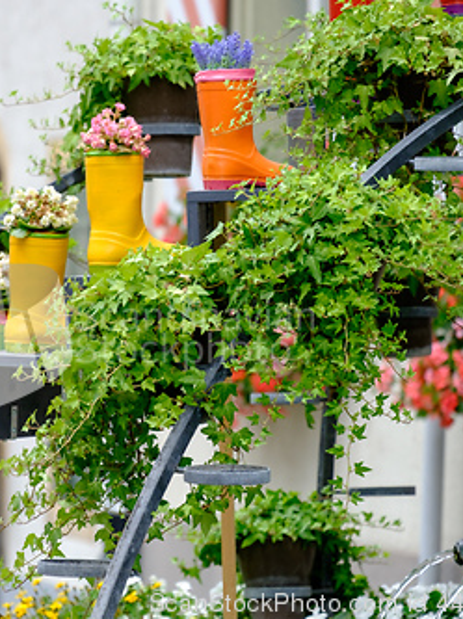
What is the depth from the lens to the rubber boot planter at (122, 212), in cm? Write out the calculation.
Edges: (103, 151), (103, 268)
Physical size across the line of sight: about 28.7 cm
Apparent size = 268 - 151 = 117 px
Focal length: about 3150 px
Depth = focal length * physical size / apparent size = 3150 * 28.7 / 117 = 772.7 cm
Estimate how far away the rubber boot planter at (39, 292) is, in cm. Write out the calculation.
Edges: (35, 232), (29, 351)
Physical size across the line of sight: about 29.0 cm
Apparent size = sqrt((35 - 29)^2 + (351 - 232)^2) = 119 px
Depth = focal length * physical size / apparent size = 3150 * 29.0 / 119 = 767.6 cm
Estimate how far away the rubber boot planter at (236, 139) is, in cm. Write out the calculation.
Edges: (219, 68), (228, 188)
Physical size across the line of sight: about 29.7 cm
Apparent size = sqrt((228 - 219)^2 + (188 - 68)^2) = 120 px
Depth = focal length * physical size / apparent size = 3150 * 29.7 / 120 = 779.6 cm
